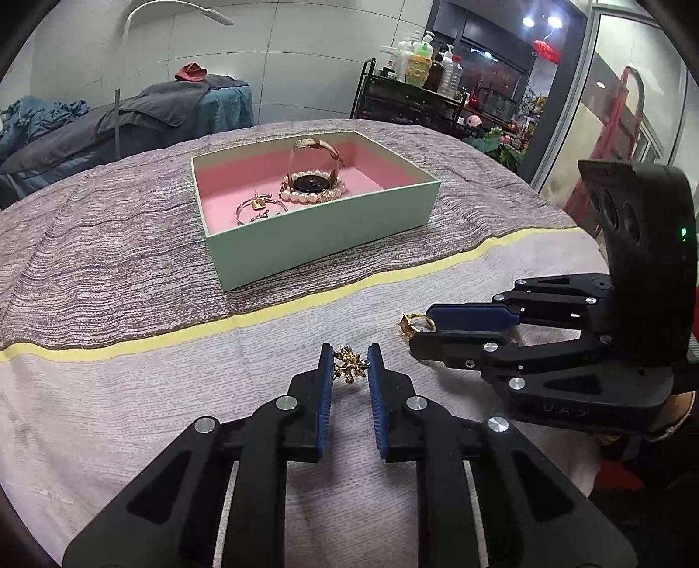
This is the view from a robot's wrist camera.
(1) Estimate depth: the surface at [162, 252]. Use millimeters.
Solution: Its depth is about 188mm.
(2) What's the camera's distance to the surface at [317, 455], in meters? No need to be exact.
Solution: Maybe 0.06m.
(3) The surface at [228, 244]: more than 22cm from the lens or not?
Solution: No.
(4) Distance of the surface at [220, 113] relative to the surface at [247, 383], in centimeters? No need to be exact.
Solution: Straight line: 91cm.
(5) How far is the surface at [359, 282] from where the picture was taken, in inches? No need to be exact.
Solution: Around 7in.
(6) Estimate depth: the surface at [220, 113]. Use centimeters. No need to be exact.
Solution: Close to 69cm.
